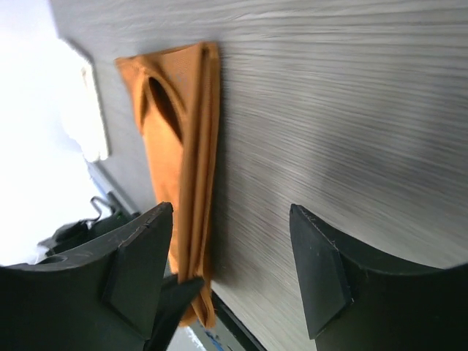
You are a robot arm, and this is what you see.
how far r the fingers from the fabric located at column 172, row 84
[inches] Just the number.
5.0

